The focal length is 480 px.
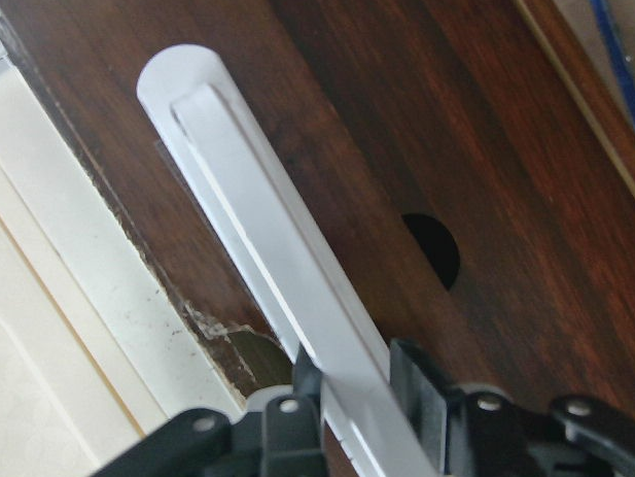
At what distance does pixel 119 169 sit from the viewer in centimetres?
17.0

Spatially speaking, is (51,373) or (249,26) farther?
(51,373)

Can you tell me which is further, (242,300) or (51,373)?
(51,373)

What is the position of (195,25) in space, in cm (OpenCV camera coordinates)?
(-4.3, -7.5, 16.9)

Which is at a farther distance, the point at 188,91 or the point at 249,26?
the point at 249,26

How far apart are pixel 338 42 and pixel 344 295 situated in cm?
11.4

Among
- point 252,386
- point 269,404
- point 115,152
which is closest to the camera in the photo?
point 269,404

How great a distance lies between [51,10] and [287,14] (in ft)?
0.28

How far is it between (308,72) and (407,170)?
60mm

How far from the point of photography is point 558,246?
0.21 m

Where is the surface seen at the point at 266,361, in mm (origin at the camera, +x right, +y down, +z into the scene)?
(-20, 48, 190)

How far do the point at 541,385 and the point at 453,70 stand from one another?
141 millimetres

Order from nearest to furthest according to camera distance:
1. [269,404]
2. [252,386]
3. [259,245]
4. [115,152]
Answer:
[269,404] < [259,245] < [115,152] < [252,386]

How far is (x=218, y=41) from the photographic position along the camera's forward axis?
170 millimetres

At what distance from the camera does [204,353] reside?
0.20 meters

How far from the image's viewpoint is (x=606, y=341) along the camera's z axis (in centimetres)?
20.8

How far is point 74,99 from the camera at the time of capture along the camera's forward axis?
0.17m

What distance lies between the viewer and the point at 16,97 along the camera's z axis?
0.20 meters

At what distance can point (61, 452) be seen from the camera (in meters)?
0.21

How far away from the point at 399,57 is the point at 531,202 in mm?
84

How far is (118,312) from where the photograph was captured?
0.21m

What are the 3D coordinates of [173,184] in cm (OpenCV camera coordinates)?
(-5.1, -1.9, 17.1)

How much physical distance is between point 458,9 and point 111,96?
5.63 inches
